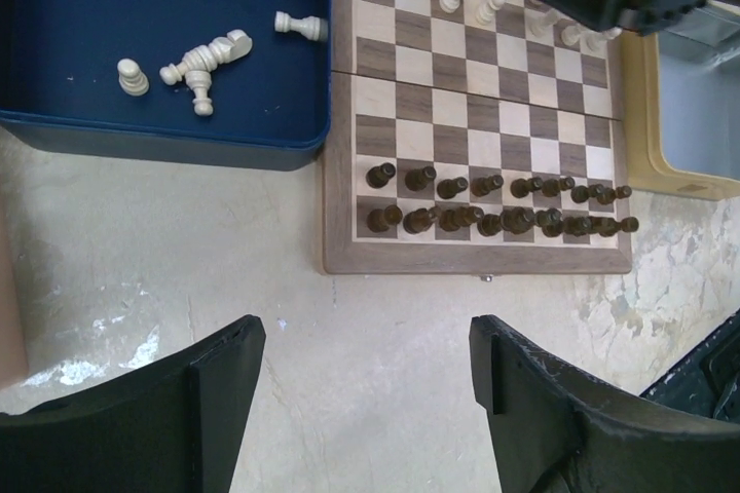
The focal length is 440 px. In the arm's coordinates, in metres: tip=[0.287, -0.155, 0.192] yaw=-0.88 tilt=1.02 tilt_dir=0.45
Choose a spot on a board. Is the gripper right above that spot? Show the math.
Board: at (474, 100)
Going straight down, the gripper lands at: (291, 319)
Gap right in the image ≈ 0.133 m
Gap up in the image ≈ 0.175 m
Image right, in the arm's axes = (cos(yaw), sin(yaw)) = (cos(-0.88), sin(-0.88)) = (0.637, -0.771)
Image up, in the arm's axes = (-sin(yaw), cos(yaw)) = (0.771, 0.637)
Move = gap right × image right + gap up × image up = 0.133 × (0.637, -0.771) + 0.175 × (0.771, 0.637) = (0.220, 0.009) m
New position = tip + move = (0.287, -0.155) + (0.220, 0.009) = (0.507, -0.146) m
Length of the move = √(0.220² + 0.009²) = 0.220 m
Lined up (within 0.02 m)? 0.220 ≥ 0.02, so no
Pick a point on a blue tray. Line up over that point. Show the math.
Blue tray: at (41, 46)
Going straight down, the gripper lands at: (291, 319)
Gap right in the image ≈ -0.160 m
Gap up in the image ≈ 0.165 m
Image right, in the arm's axes = (cos(yaw), sin(yaw)) = (cos(-0.88), sin(-0.88)) = (0.637, -0.771)
Image up, in the arm's axes = (-sin(yaw), cos(yaw)) = (0.771, 0.637)
Move = gap right × image right + gap up × image up = -0.160 × (0.637, -0.771) + 0.165 × (0.771, 0.637) = (0.025, 0.228) m
New position = tip + move = (0.287, -0.155) + (0.025, 0.228) = (0.312, 0.073) m
Length of the move = √(0.025² + 0.228²) = 0.229 m
Lined up to begin with (within 0.02 m)? 0.229 ≥ 0.02, so no
